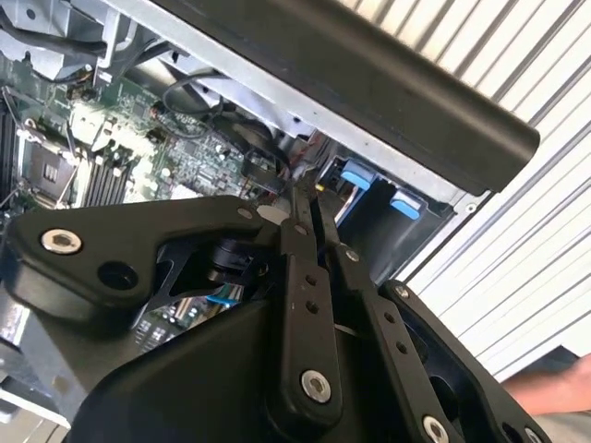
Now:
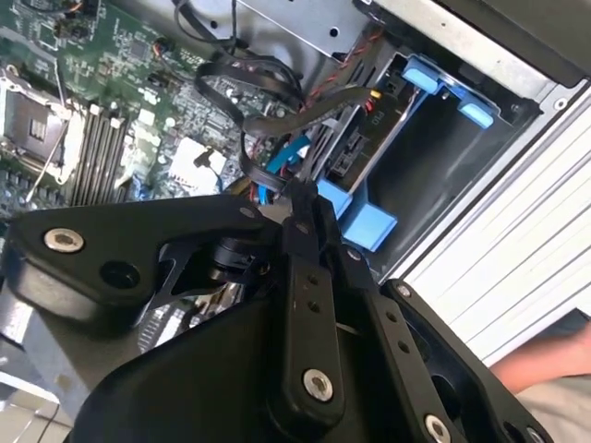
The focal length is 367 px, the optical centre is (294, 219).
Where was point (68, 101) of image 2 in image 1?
[77, 149]
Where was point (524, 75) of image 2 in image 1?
[438, 184]
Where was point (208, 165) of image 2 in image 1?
hidden
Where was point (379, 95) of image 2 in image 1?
[322, 189]
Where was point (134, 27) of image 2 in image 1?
[135, 91]
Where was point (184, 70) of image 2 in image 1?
[178, 128]
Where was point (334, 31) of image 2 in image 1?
[297, 119]
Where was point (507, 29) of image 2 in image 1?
[419, 150]
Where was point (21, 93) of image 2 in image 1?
[37, 143]
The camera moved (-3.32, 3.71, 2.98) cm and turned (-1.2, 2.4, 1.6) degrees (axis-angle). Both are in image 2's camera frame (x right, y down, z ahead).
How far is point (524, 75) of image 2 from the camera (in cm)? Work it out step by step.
Same point in image 1: (438, 184)
Lens distortion: small
With the camera's turn undone = (438, 184) rotated by (1.2, -2.4, -1.6) degrees = (420, 173)
Shift in x = 420 − 524 = -104 px
Pixels from centre = 420 − 294 = 126 px
Depth = (focal length × move right − pixels from centre × move ahead) ÷ shift = (367 × (-3.32) − 126 × 2.98) ÷ (-104) = (-1218.44 − 375.48) ÷ (-104) = -1593.92 ÷ (-104) = 15.3 cm
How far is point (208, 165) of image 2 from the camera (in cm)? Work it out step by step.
Same point in image 1: hidden, so can't triangulate
Depth by eye ≈ 35.2 cm
